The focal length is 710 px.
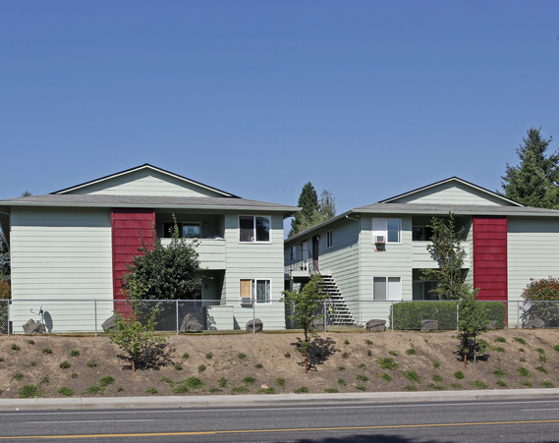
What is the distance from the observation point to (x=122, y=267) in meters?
32.5

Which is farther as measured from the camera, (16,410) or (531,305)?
(531,305)

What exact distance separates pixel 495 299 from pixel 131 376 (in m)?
20.3

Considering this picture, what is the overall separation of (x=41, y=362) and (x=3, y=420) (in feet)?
25.7

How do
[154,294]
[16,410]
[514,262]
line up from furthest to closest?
1. [514,262]
2. [154,294]
3. [16,410]

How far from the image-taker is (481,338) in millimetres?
29661

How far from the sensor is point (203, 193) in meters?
36.5

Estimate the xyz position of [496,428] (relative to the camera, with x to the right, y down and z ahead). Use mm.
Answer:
(4465, 4264, 14548)

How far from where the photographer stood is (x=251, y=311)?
33.5 meters

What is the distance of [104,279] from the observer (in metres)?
32.7

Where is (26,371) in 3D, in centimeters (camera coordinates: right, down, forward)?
(-836, 496, 2363)

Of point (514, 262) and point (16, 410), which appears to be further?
point (514, 262)

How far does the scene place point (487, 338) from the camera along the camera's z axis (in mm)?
29921

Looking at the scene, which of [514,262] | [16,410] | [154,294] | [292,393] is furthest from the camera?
[514,262]

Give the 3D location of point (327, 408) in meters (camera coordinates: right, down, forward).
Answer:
(1.35, 5.22, 19.87)

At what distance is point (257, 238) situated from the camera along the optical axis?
113ft

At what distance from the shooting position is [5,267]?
6213cm

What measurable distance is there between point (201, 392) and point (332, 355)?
5.96 meters

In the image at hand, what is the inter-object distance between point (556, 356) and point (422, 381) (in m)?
6.97

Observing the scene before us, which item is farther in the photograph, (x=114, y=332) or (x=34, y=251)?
(x=34, y=251)

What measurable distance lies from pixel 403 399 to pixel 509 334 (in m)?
9.98

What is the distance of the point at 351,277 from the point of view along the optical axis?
122 ft

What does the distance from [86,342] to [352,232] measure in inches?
636
